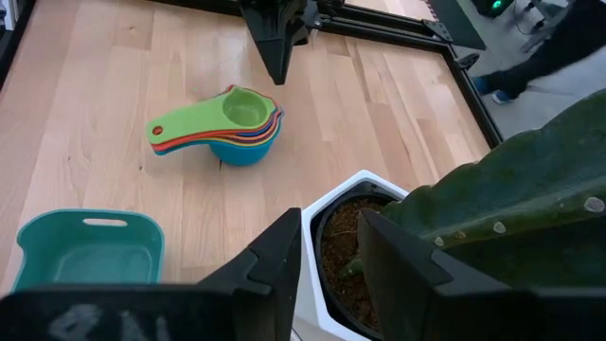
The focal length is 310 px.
To center the basket seen at column 85, row 250 on the tool axis, the gripper moves 21.3 cm left and 11.5 cm down.
In the left-right direction, the green cup seen at column 241, row 109 is displaced from the claw by 7.9 cm left.
